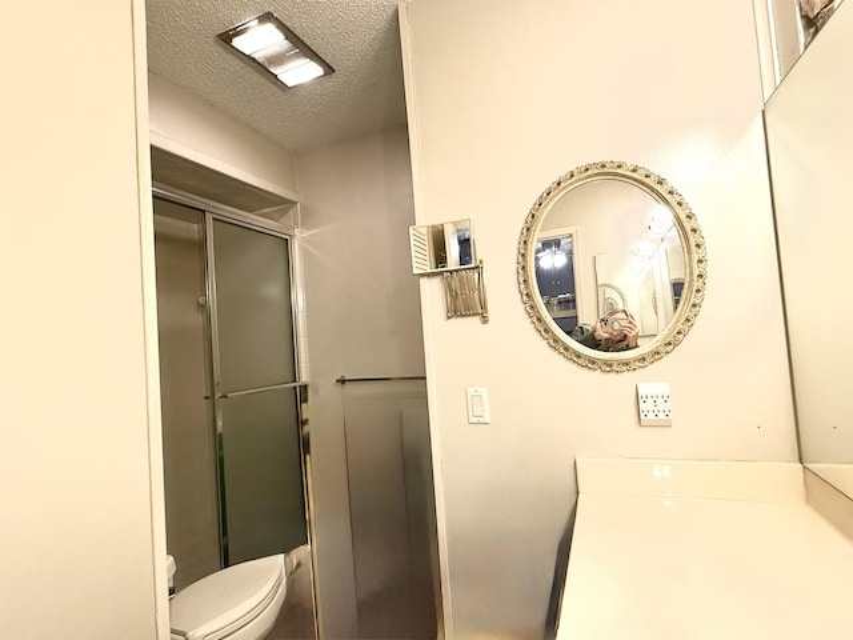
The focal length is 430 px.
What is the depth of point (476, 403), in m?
1.378
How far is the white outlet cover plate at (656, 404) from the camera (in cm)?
119.6
